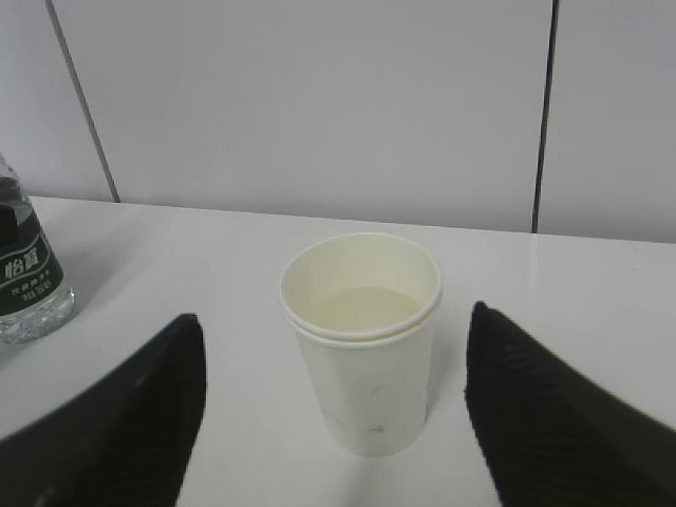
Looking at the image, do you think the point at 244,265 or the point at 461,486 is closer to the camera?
the point at 461,486

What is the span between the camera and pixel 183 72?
0.443 meters

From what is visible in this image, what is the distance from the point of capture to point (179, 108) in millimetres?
464

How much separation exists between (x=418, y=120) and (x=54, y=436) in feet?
1.187

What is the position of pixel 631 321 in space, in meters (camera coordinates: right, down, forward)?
(0.173, 0.052, 0.311)

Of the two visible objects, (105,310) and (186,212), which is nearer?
(105,310)

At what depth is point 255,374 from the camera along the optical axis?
1.016 feet

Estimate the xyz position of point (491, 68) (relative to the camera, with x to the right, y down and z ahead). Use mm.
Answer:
(105, -116, 364)

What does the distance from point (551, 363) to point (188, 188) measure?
1.517 ft

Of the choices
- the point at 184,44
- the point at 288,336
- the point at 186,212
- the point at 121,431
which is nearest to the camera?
the point at 121,431

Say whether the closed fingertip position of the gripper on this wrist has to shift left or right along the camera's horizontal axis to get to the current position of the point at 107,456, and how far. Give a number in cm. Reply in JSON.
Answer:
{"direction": "left", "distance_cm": 3.1}

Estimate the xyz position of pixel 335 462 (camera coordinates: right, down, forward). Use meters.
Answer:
(-0.002, 0.111, 0.254)

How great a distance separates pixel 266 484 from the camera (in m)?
0.248

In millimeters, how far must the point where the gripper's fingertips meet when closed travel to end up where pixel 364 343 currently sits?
88

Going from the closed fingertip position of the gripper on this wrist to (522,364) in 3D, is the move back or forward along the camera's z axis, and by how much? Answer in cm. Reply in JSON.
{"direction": "back", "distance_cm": 2.9}

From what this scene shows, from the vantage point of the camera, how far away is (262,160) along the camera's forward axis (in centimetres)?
46.6

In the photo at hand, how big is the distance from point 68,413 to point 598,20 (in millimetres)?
360

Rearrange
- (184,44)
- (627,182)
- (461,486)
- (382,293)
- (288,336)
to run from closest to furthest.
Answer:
(461,486)
(382,293)
(288,336)
(627,182)
(184,44)

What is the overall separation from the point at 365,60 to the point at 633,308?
24.7 cm

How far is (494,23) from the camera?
348mm

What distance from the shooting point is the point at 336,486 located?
243 millimetres

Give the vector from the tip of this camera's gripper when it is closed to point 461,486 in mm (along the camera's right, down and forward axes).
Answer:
(56, 88, 115)

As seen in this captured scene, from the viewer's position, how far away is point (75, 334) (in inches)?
14.25

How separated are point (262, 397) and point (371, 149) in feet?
0.725

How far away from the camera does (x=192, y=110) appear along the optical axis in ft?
1.512

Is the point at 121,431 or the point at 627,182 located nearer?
the point at 121,431

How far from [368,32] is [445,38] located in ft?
0.183
